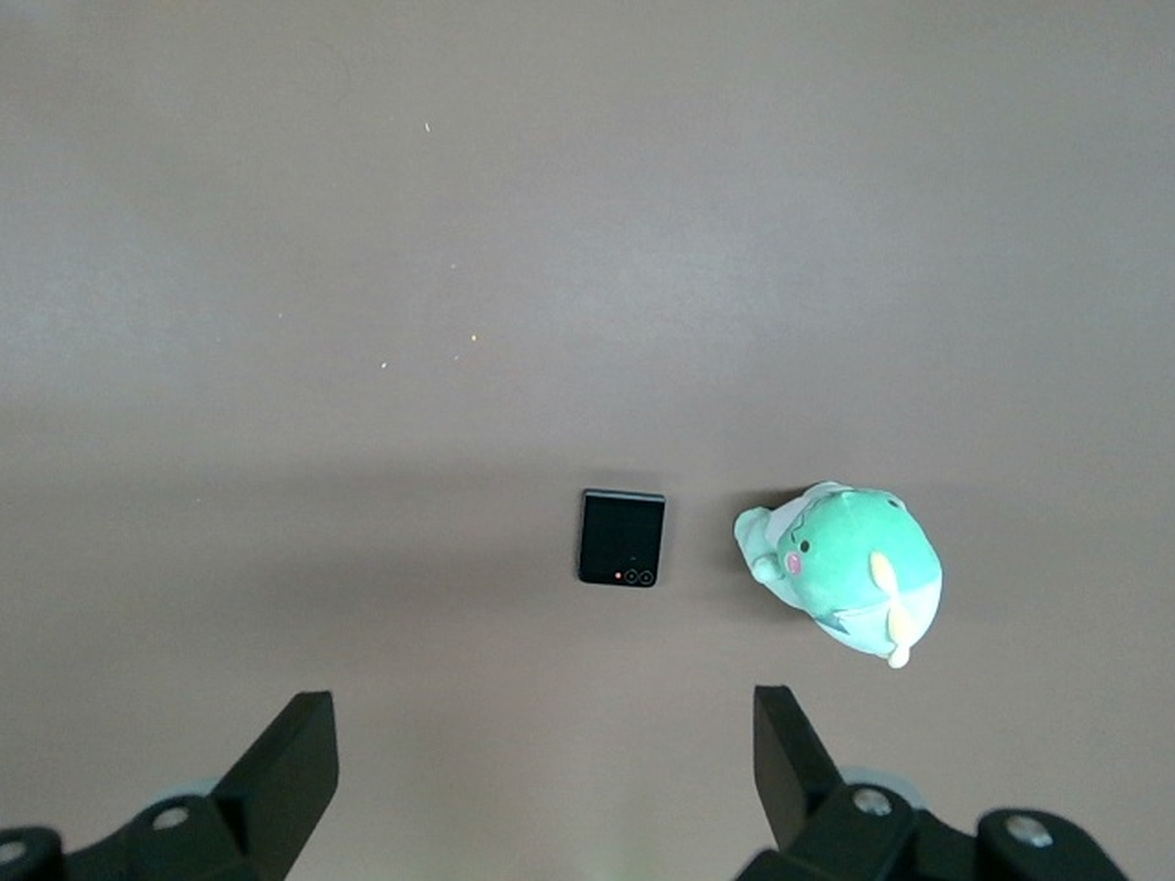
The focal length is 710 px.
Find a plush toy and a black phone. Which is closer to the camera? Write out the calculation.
Plush toy: pixel (841, 551), depth ≈ 46.4 cm
Black phone: pixel (621, 522), depth ≈ 62.9 cm
Compare the depths: 46.4 < 62.9
Closer to the camera: plush toy
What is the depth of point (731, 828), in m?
0.677
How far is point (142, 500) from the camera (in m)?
0.628
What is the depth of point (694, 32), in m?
0.584
